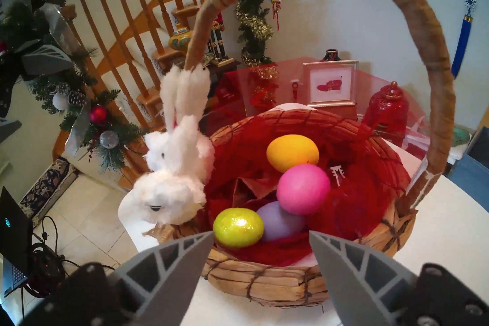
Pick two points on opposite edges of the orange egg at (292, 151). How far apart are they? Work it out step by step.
Physical size ≈ 4.8 cm
Edges: (267, 158), (316, 145)
Size in the image = √((316 - 267)² + (158 - 145)²) = 51 px
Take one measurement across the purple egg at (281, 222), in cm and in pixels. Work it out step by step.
Physical size ≈ 3.2 cm
Edges: (277, 201), (285, 237)
Size in the image = √((285 - 277)² + (237 - 201)²) = 37 px
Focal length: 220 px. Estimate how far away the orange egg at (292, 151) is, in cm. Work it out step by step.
Distance = focal length · physical size / size in the image = 220 · 4.8 / 51 = 20.7 cm
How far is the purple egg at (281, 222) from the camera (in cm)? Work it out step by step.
Distance = focal length · physical size / size in the image = 220 · 3.2 / 37 = 19.0 cm
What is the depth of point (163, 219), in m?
0.172
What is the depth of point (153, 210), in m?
0.170
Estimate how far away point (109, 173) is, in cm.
147.6
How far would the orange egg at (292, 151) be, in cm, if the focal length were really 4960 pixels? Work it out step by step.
Distance = focal length · physical size / size in the image = 4960 · 4.8 / 51 = 466.8 cm
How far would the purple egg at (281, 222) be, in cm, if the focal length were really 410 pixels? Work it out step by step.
Distance = focal length · physical size / size in the image = 410 · 3.2 / 37 = 35.5 cm
